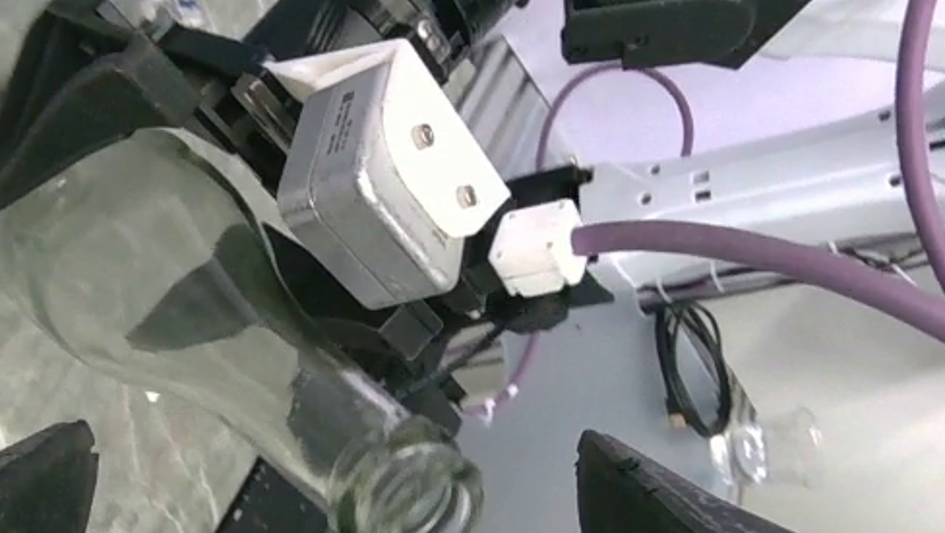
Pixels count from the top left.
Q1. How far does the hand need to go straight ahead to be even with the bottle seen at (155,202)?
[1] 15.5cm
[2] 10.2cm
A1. [2] 10.2cm

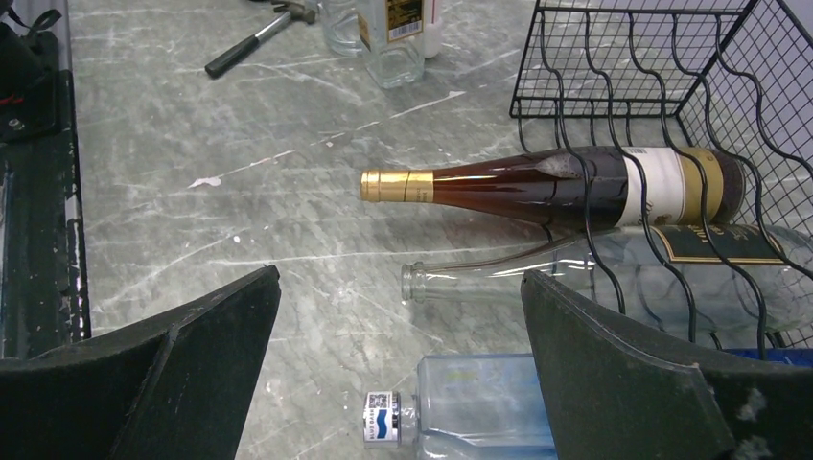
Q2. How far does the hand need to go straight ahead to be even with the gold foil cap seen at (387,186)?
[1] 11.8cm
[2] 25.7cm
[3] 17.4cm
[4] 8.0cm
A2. [3] 17.4cm

